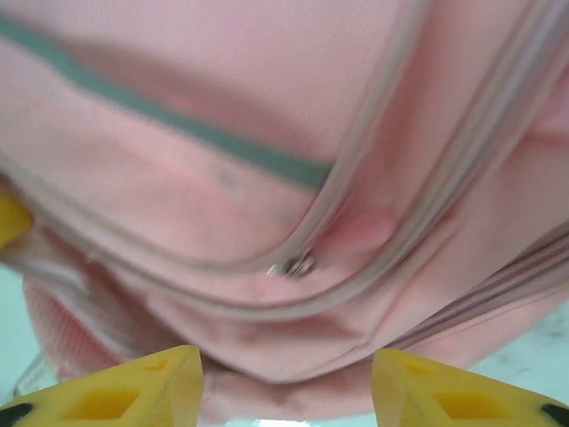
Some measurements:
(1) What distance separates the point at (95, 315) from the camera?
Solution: roughly 19.0cm
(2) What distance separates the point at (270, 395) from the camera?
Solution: roughly 17.4cm
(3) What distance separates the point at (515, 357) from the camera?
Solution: roughly 16.2cm
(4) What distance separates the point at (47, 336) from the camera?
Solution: roughly 20.3cm
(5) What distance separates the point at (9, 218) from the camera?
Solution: roughly 18.9cm
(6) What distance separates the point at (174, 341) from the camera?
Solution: roughly 19.2cm
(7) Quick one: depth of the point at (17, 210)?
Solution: roughly 19.5cm
